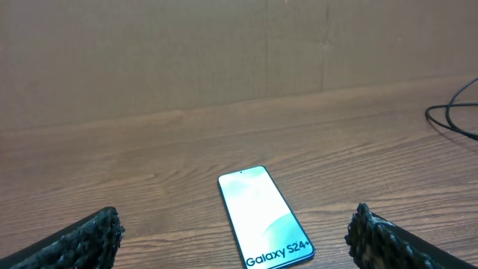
Along the approach direction, how far must the gripper still advance to reach the phone seen at (274, 243)? No need to be exact. Spell it out.
=> One hundred ten millimetres.
right of the claw: the phone seen at (274, 243)? Write 1 for yes and 0 for no.
=> 1
